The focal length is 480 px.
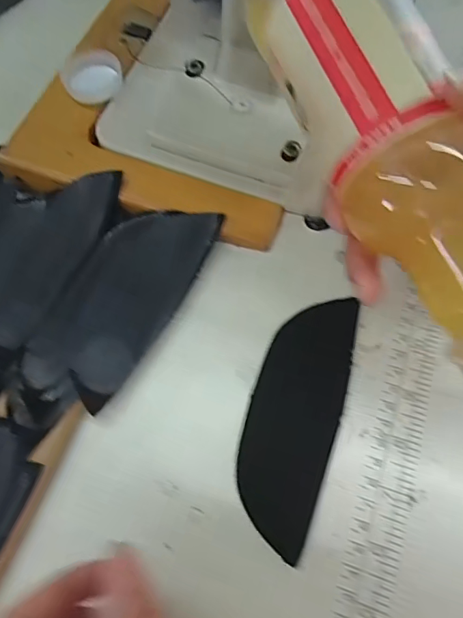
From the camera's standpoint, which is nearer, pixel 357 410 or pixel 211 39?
pixel 357 410

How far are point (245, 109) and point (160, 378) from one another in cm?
18.9

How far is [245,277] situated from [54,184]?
14.2cm

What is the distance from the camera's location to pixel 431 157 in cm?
17.4

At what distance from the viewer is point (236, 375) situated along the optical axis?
260mm

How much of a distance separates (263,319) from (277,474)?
8.5 centimetres

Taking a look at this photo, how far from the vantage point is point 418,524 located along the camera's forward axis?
0.22m

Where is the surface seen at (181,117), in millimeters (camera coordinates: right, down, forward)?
(-33, -127, 315)

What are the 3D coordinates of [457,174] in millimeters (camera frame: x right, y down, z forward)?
(86, -51, 180)

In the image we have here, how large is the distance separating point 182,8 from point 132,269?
8.48 inches

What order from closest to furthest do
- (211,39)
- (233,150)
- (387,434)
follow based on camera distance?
(387,434)
(233,150)
(211,39)

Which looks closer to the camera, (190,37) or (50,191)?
(50,191)

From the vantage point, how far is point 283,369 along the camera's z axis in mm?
261

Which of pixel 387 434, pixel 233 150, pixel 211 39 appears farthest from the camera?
pixel 211 39

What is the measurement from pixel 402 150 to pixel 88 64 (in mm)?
256

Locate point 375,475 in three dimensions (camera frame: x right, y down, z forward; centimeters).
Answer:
(7.0, 8.1, 23.2)

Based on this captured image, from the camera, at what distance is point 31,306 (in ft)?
0.91

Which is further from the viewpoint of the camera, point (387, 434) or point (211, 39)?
point (211, 39)

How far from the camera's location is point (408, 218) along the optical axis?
18.6cm

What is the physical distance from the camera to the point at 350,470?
23.4cm

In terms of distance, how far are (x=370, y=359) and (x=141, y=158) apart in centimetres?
19.3

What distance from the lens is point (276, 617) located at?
0.689 feet

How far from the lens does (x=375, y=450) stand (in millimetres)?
237
